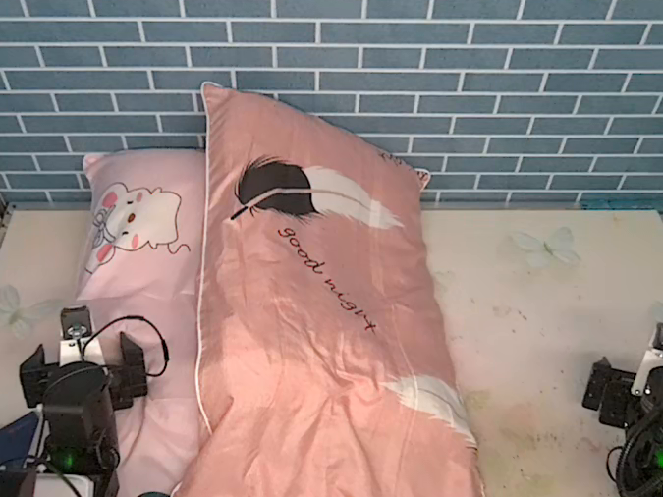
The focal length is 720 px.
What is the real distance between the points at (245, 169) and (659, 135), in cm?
68.3
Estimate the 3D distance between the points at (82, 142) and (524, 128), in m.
0.712
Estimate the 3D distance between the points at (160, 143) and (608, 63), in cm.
69.3
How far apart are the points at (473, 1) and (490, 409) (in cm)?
55.7
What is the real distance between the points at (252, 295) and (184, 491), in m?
0.234
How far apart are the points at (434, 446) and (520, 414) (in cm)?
17.1
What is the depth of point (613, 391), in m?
0.870
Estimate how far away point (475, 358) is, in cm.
105.3
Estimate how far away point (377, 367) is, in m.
0.871
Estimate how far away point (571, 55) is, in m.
1.048
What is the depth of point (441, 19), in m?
1.002
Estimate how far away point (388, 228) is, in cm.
109.7
